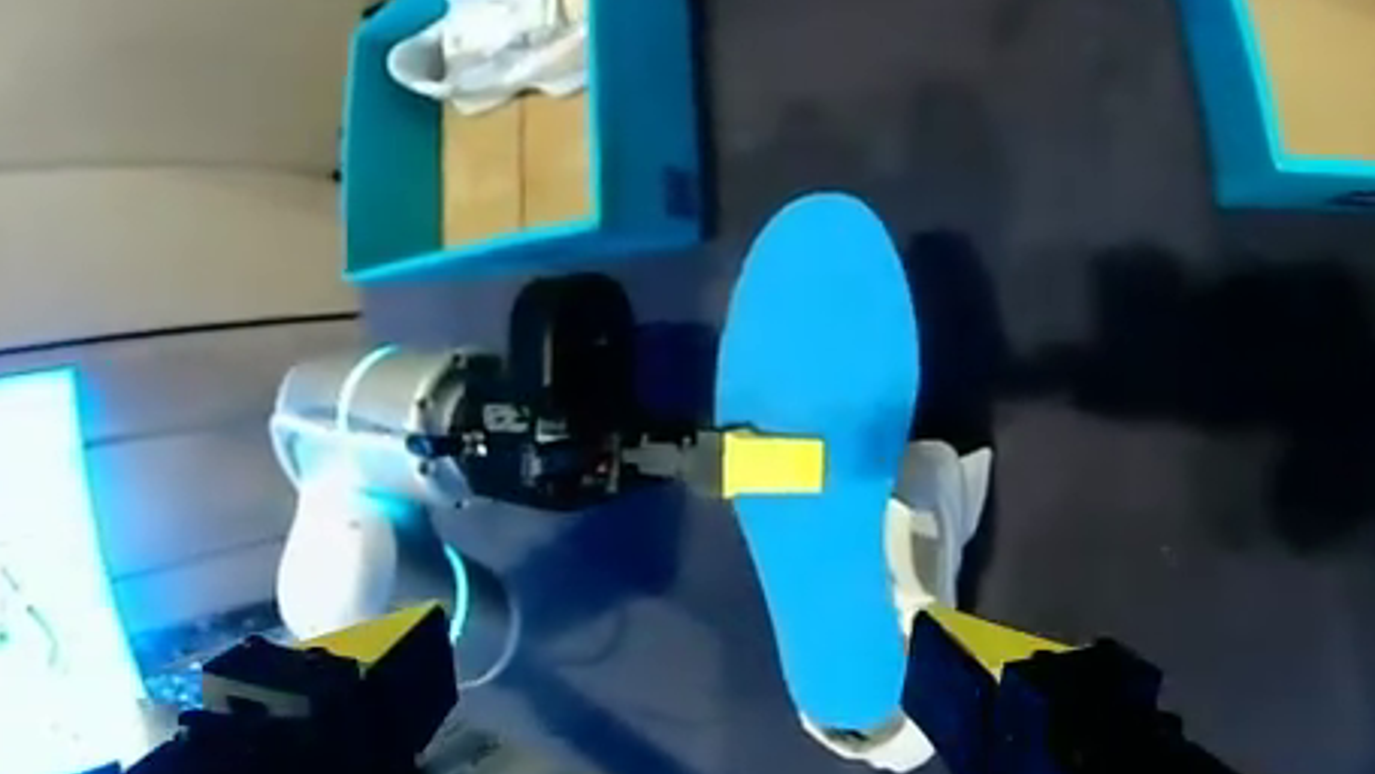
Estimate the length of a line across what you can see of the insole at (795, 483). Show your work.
Physical size: about 7.0 cm
Opposite edges: (722, 486), (895, 481)
Size in the image = sqrt((895 - 722)^2 + (486 - 481)^2) = 173 px
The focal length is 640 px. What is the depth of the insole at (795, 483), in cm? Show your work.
Distance from the camera = focal length * physical size / size in the image = 640 * 7.0 / 173 = 25.9 cm
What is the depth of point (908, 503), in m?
0.346
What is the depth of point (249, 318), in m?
1.550
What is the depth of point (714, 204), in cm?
52.2
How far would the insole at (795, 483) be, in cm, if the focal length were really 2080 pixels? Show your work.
Distance from the camera = focal length * physical size / size in the image = 2080 * 7.0 / 173 = 84.2 cm
